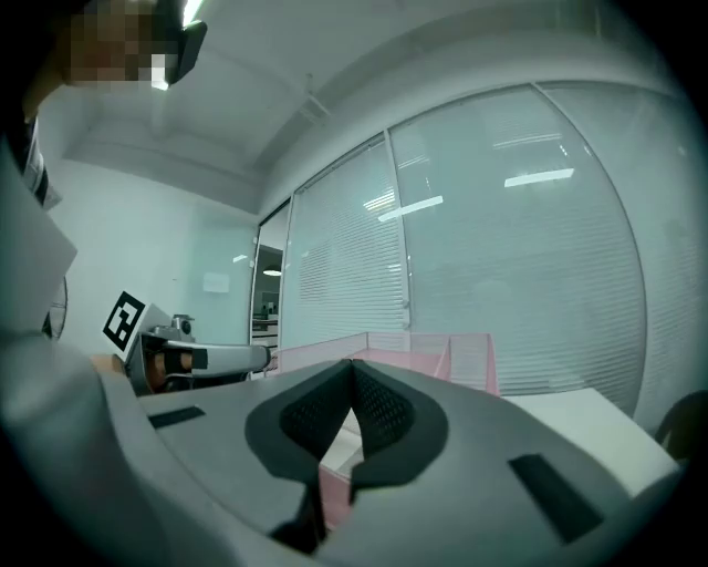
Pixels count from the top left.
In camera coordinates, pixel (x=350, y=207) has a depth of one thousand fifty-eight millimetres.
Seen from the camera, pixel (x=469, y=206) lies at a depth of six hundred one millimetres.
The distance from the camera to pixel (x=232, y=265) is one thousand seven hundred eighty-nine millimetres.
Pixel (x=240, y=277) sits one thousand eight hundred fifty-two millimetres from the camera.
